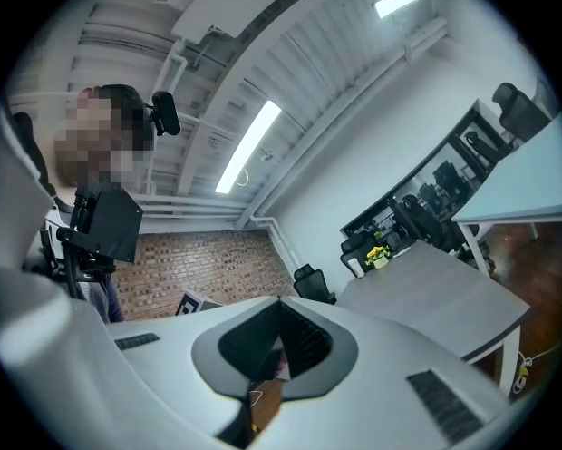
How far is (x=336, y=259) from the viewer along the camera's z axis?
2.094 m

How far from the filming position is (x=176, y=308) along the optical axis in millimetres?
1167

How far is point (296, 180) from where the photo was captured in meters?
2.585

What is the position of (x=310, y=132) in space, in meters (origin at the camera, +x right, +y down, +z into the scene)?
(0.390, -1.216, 1.585)

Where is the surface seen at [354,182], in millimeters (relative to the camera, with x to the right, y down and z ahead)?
(1141, -652, 1914)

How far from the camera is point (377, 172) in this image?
169.3 centimetres

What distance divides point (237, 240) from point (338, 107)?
254.1cm

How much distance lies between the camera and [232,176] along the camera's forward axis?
1466 millimetres

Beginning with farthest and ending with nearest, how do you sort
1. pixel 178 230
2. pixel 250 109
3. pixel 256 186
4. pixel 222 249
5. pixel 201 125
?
pixel 256 186
pixel 222 249
pixel 178 230
pixel 250 109
pixel 201 125

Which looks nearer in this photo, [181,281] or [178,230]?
[181,281]

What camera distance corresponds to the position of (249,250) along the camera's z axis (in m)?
2.438

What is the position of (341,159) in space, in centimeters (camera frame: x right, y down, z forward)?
(99.9, -109.1, 203.3)

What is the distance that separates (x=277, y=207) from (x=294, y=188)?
539 millimetres

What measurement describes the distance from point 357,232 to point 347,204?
56.5 cm

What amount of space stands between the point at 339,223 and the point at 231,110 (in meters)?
2.171

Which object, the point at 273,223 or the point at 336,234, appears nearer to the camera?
the point at 336,234

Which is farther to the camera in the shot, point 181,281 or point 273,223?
point 273,223

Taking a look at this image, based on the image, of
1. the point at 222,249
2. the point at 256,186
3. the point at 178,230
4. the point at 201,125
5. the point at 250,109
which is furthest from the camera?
the point at 256,186

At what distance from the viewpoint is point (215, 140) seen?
1505 millimetres

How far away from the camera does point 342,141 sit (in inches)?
78.73

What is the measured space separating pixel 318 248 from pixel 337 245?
342 mm

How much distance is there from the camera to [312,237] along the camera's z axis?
7.813ft

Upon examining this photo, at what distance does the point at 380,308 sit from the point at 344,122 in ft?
6.705
